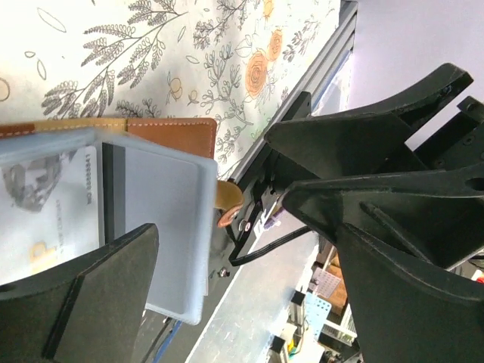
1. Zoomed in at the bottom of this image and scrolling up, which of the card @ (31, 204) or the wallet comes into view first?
the card
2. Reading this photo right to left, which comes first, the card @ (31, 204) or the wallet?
the wallet
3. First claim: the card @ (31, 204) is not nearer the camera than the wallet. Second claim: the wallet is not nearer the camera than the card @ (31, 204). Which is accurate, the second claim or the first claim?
the second claim
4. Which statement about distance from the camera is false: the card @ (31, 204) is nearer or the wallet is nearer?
the wallet is nearer
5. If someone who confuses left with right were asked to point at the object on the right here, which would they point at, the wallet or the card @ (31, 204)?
the card
